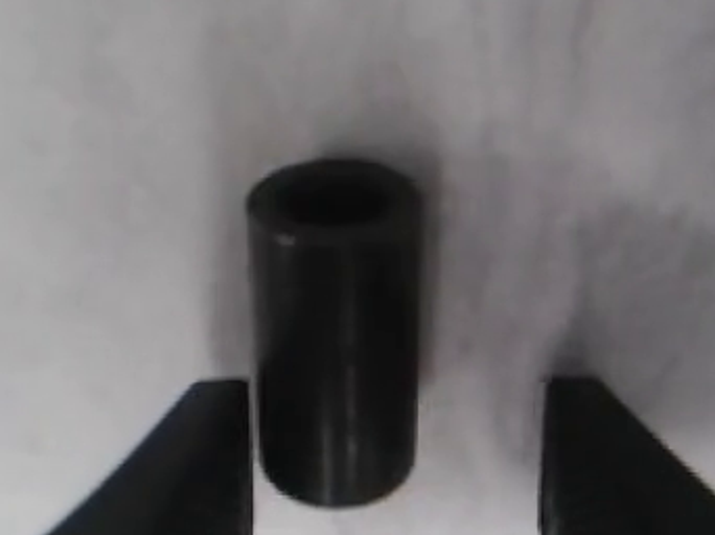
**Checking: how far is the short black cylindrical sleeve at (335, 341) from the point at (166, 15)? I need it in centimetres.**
4 centimetres.

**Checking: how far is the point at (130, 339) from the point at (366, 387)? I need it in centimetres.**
4 centimetres.

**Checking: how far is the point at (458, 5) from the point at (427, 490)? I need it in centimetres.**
7 centimetres.

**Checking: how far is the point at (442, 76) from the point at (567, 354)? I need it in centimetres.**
4 centimetres.

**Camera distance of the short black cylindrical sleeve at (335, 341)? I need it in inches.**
4 inches.

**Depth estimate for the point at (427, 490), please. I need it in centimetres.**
14 centimetres.

